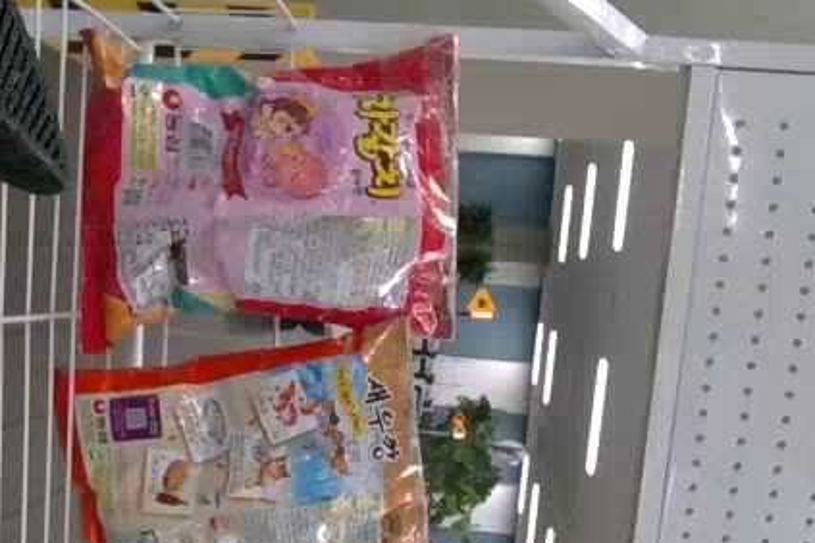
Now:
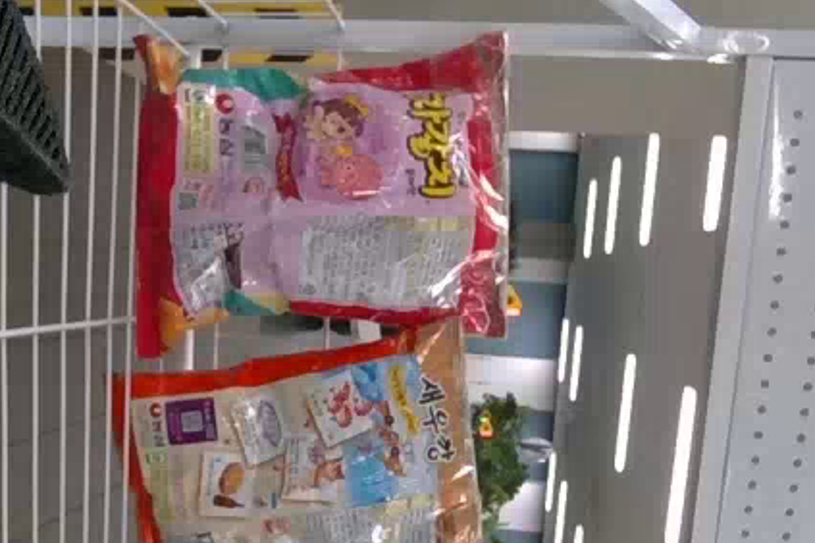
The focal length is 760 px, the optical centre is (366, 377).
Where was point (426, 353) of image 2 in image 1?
[373, 353]
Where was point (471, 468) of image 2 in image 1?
[417, 468]
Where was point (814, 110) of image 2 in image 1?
[755, 120]
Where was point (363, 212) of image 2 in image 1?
[309, 212]
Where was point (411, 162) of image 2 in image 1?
[357, 162]
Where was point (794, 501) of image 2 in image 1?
[734, 503]
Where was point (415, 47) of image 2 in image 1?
[369, 48]
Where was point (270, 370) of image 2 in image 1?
[216, 368]
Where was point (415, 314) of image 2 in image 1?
[361, 314]
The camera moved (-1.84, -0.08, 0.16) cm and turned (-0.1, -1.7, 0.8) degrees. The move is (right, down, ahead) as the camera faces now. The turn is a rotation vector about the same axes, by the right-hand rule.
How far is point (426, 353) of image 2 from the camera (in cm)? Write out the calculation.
In image 1: (373, 353)
Lens distortion: small
Corrected for the turn = (373, 353) rotated by (0.1, 1.7, -0.8) degrees = (395, 351)
Parallax in x = 395 - 426 = -31 px
Pixels from centre = 395 - 366 = 29 px
Depth = (focal length × move right - pixels from centre × move ahead) / parallax = (760 × (-1.84) - 29 × 0.16) / (-31) = (-1398.4 - 4.64) / (-31) = -1403.04 / (-31) = 45.3 cm
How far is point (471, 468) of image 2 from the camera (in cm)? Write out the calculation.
In image 1: (417, 468)
Lens distortion: small
Corrected for the turn = (417, 468) rotated by (0.1, 1.7, -0.8) degrees = (441, 466)
Parallax in x = 441 - 471 = -30 px
Pixels from centre = 441 - 366 = 75 px
Depth = (focal length × move right - pixels from centre × move ahead) / parallax = (760 × (-1.84) - 75 × 0.16) / (-30) = (-1398.4 - 12) / (-30) = -1410.4 / (-30) = 47.0 cm
